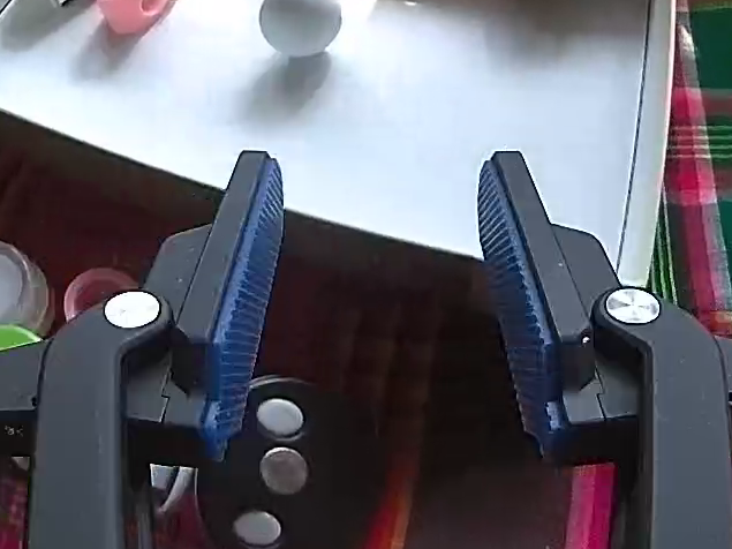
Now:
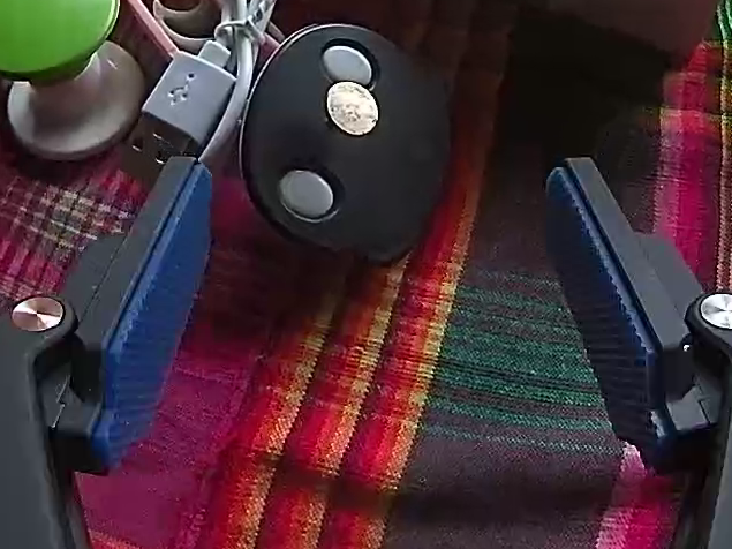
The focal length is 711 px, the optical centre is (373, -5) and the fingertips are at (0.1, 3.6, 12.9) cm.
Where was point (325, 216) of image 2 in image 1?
[274, 544]
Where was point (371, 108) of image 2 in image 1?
[302, 470]
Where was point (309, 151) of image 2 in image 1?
[254, 499]
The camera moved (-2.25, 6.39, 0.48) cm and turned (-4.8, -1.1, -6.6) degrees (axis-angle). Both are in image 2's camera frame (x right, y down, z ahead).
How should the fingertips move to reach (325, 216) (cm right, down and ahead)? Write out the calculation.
Same point in image 1: (274, 544)
Lens distortion: too large to triangulate
Depth ~ 12.1 cm
Right of the camera = (x - centre x) * depth / focal length = (325 - 373) * 12.1 / 711 = -0.8 cm
Down from the camera = (y - centre y) * depth / focal length = (216 - (-5)) * 12.1 / 711 = 3.8 cm
Offset = (right, down, depth) - fingertips = (-0.8, 3.8, 12.1) - (0.1, 3.6, 12.9) = (-0.9, 0.2, -0.8) cm
Would closing now pinch that exact spot? yes
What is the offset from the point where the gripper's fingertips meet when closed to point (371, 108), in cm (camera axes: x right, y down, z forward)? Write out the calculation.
Same point in image 1: (302, 470)
Lens distortion: too large to triangulate
Depth ~ 12.9 cm
Right of the camera = (x - centre x) * depth / focal length = (371 - 373) * 12.9 / 711 = 0.0 cm
Down from the camera = (y - centre y) * depth / focal length = (108 - (-5)) * 12.9 / 711 = 2.1 cm
Offset = (right, down, depth) - fingertips = (0.0, 2.1, 12.9) - (0.1, 3.6, 12.9) = (-0.1, -1.5, 0.0) cm
Would closing now pinch that exact spot? maybe
